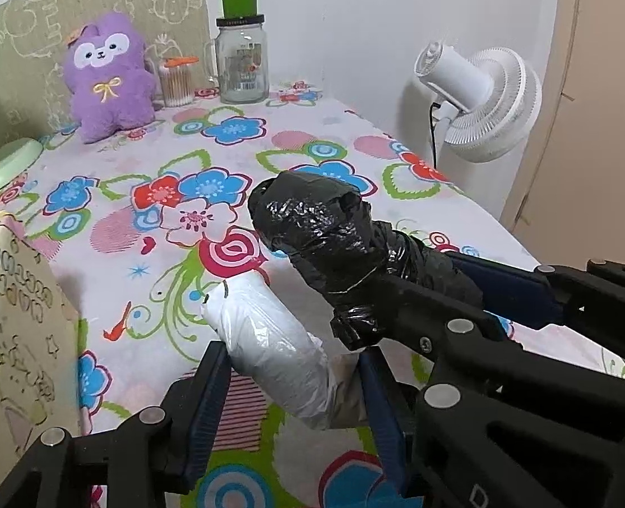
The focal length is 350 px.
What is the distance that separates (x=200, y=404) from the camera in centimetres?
8.0

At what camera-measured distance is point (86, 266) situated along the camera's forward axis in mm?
235

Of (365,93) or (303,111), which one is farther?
(365,93)

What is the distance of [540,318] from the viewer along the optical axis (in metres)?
0.097

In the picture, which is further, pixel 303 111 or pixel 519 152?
pixel 519 152

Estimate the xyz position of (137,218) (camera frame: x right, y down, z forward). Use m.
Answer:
(-0.155, -0.032, 0.278)

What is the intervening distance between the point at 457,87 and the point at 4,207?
80.0cm

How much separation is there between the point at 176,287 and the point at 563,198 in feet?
4.030

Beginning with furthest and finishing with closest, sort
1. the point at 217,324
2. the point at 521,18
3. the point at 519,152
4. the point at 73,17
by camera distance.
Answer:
1. the point at 519,152
2. the point at 521,18
3. the point at 73,17
4. the point at 217,324

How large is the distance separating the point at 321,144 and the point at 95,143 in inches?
12.91

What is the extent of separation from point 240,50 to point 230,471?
0.508 metres

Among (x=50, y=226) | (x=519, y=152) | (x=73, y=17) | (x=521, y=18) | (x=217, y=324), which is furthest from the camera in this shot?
(x=519, y=152)

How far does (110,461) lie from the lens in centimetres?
5.4

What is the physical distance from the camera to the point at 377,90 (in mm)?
734

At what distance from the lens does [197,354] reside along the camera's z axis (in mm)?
187

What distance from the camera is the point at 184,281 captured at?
0.229m

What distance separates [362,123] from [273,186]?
1.180 ft

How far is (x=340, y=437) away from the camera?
15.6 centimetres

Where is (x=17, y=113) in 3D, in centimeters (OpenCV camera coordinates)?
(-53.4, -26.5, 41.7)

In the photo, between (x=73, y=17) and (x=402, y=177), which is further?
(x=73, y=17)

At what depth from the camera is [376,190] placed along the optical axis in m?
0.317

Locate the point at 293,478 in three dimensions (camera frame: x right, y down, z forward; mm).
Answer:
(-8, 107, 139)

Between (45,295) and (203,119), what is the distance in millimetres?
366
